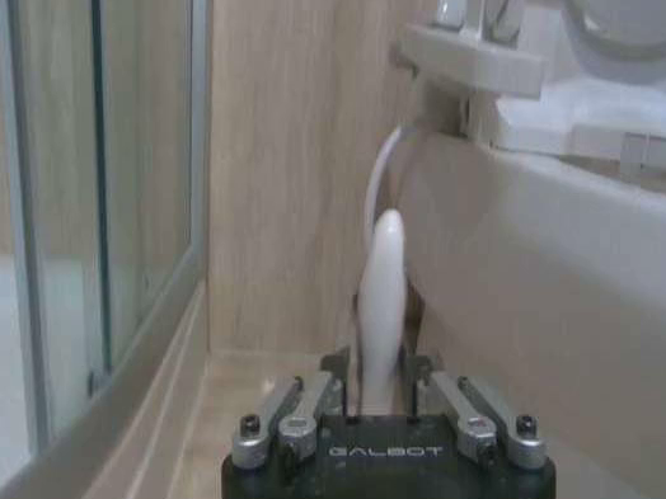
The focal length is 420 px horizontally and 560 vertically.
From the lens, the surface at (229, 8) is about 788 mm away.
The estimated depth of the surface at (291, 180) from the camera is 855 mm.
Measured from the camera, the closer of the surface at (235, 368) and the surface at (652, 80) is the surface at (652, 80).
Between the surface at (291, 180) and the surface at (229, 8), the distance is 270 mm.
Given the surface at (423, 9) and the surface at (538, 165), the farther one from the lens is the surface at (423, 9).
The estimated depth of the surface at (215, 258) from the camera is 880 mm.
